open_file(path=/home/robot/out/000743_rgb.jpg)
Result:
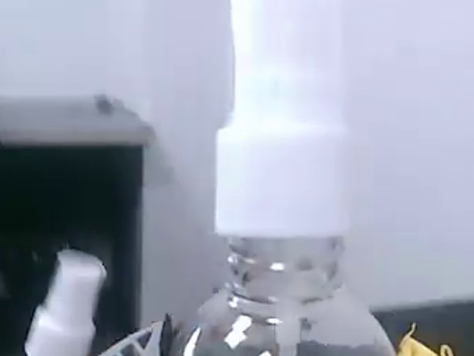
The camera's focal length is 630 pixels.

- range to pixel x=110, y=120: 170cm
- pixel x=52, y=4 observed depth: 179cm
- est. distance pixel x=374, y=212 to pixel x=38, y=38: 114cm
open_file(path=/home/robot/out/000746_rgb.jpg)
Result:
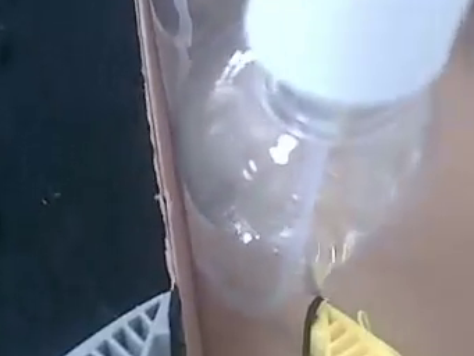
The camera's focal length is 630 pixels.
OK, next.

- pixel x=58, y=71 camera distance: 20cm
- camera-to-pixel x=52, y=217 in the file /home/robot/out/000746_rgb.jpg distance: 19cm
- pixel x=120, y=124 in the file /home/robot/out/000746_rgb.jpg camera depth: 20cm
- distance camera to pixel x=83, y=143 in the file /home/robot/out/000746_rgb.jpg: 20cm
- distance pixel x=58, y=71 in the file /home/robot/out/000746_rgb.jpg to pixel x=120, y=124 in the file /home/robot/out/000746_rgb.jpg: 3cm
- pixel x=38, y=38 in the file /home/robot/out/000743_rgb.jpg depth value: 181cm
